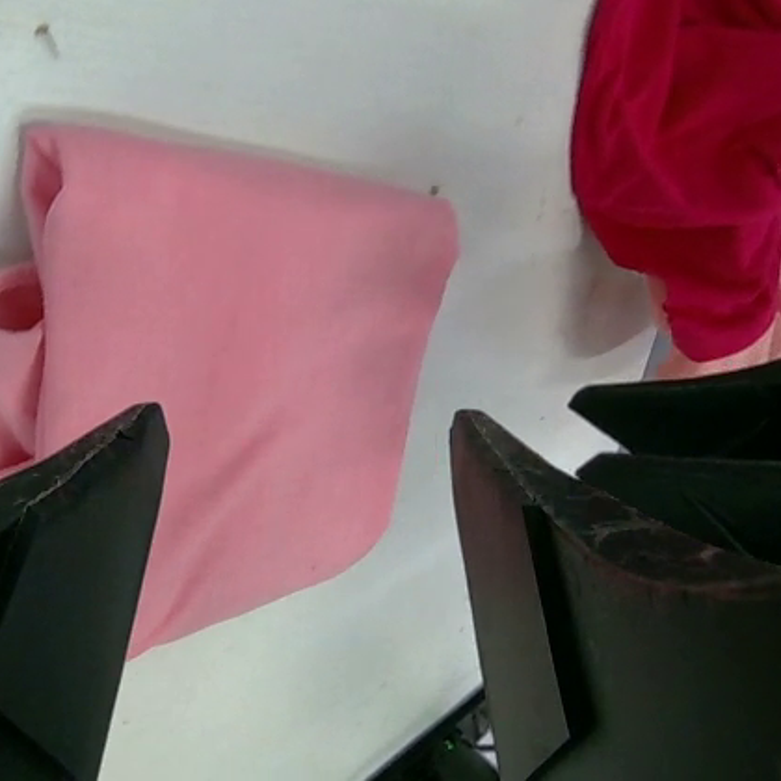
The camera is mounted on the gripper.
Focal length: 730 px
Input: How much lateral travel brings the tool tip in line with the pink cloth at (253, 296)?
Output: left by 0.025 meters
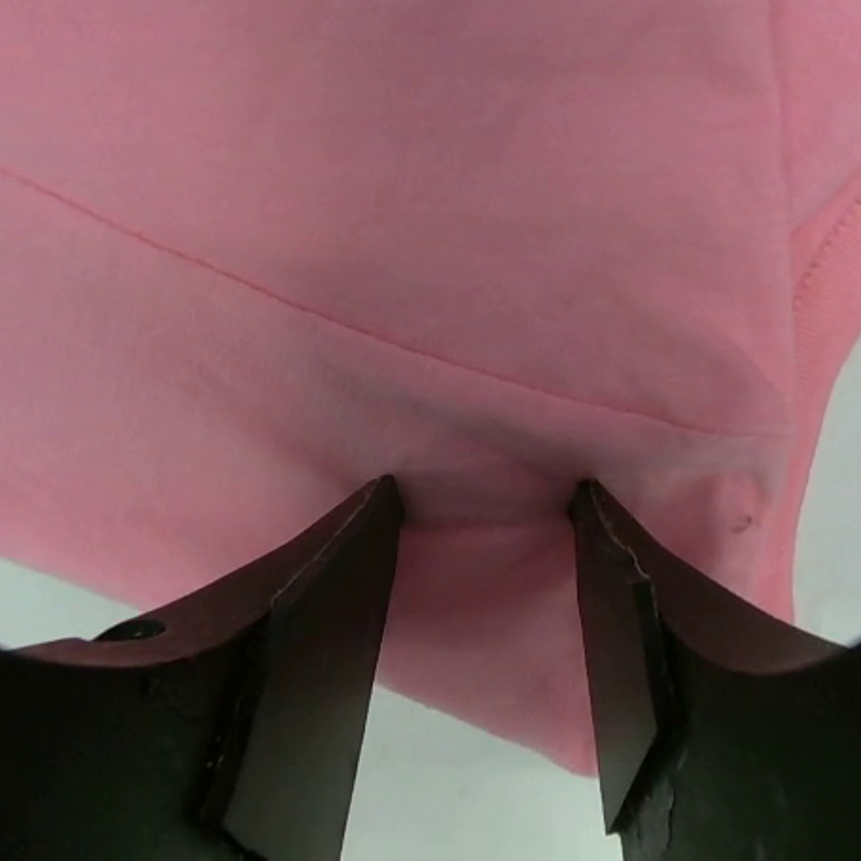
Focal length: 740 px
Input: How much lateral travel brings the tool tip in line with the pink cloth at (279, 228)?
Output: left by 0.035 meters
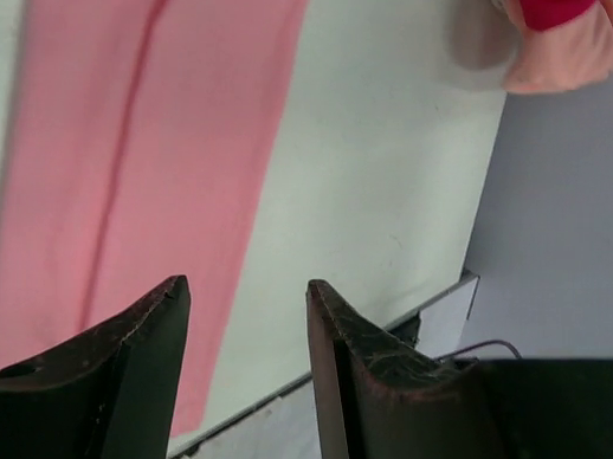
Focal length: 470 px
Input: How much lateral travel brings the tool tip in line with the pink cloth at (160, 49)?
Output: left by 0.060 meters
